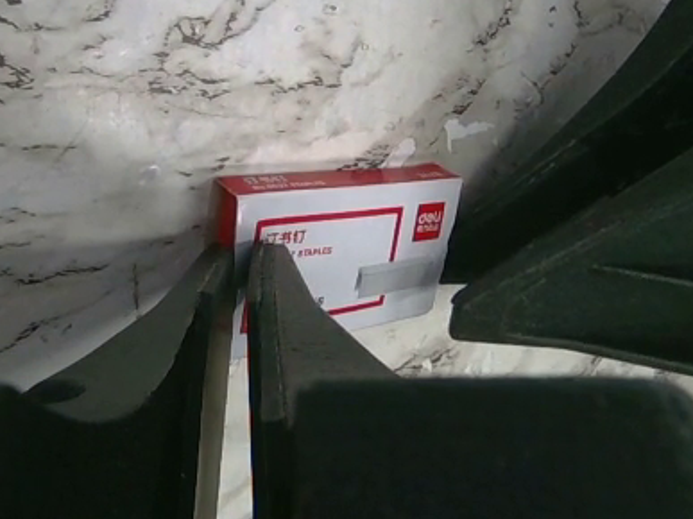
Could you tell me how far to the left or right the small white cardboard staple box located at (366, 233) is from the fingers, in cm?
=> Something like 3 cm right.
